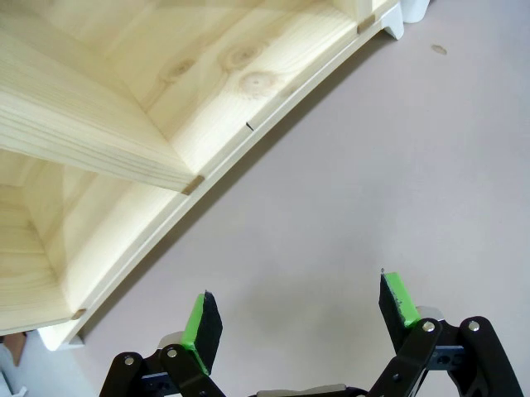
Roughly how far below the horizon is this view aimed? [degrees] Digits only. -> 72
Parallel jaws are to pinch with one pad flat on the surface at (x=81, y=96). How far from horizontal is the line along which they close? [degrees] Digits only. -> 1
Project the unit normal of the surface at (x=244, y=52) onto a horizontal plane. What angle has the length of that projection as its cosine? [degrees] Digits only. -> 88
